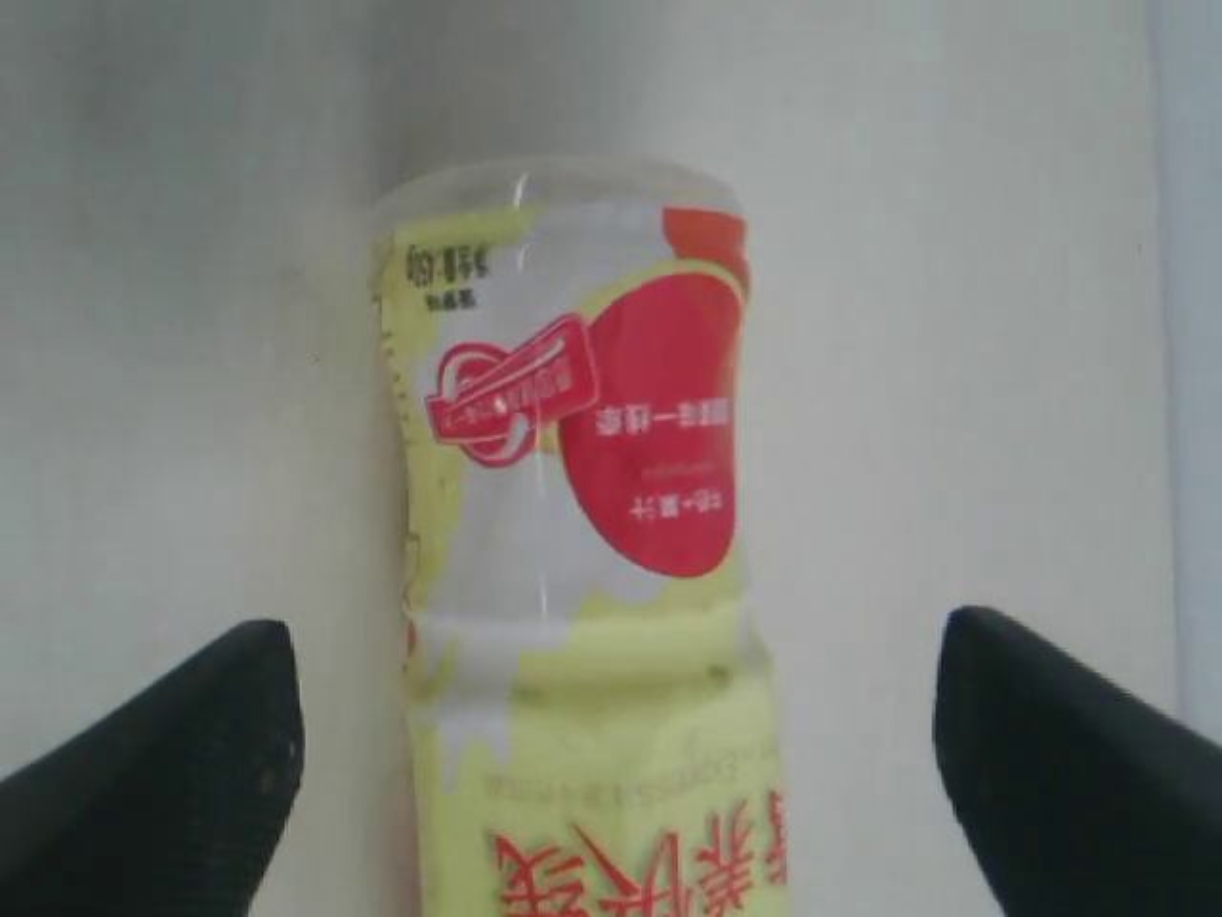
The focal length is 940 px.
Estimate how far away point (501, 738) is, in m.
0.136
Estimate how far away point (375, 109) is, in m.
0.184
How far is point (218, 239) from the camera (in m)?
0.166
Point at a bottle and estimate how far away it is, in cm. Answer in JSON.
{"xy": [581, 574], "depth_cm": 13.6}
